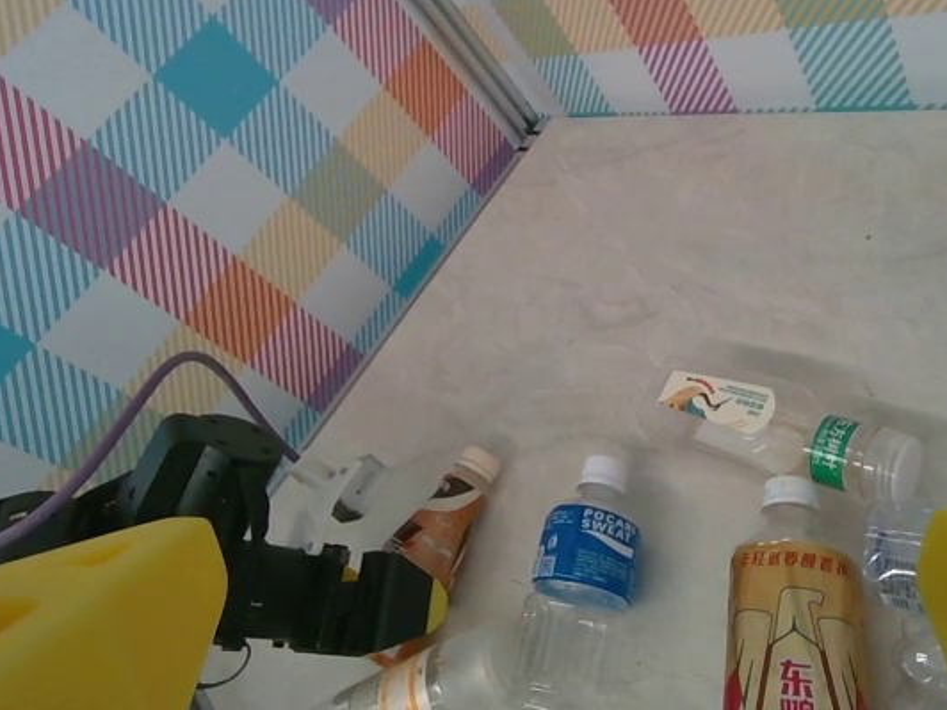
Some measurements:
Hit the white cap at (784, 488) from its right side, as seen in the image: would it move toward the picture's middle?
yes
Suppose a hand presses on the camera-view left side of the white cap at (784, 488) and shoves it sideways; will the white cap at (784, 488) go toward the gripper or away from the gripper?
away from the gripper
